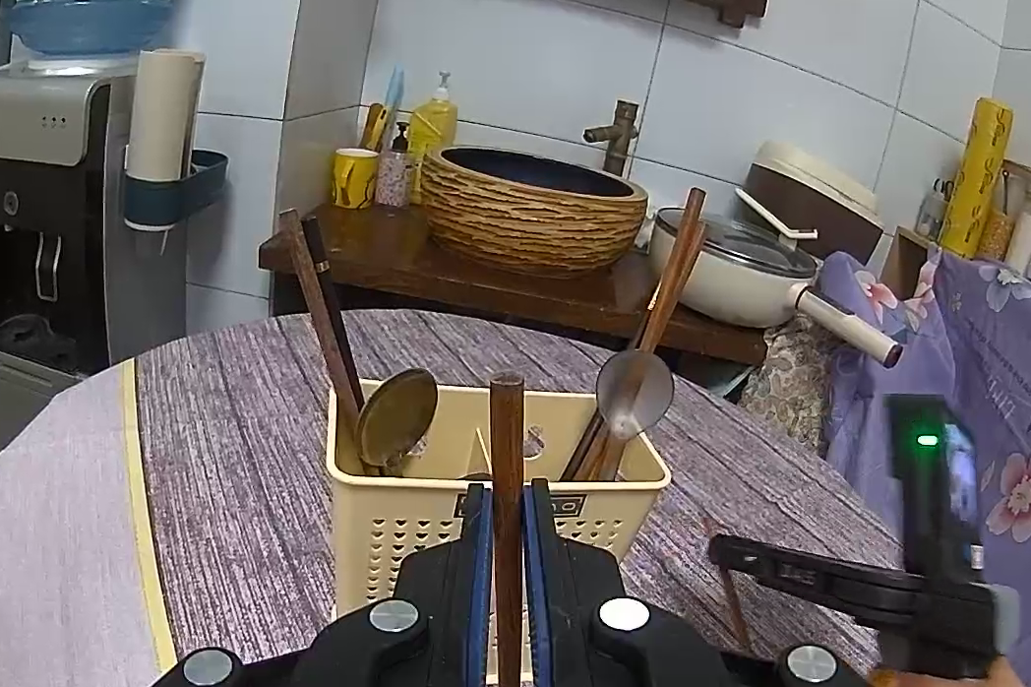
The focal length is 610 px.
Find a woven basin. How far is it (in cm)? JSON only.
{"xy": [507, 209], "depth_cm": 83.4}
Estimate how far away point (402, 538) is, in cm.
22.5
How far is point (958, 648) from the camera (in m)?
0.161
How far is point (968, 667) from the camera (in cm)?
16.7
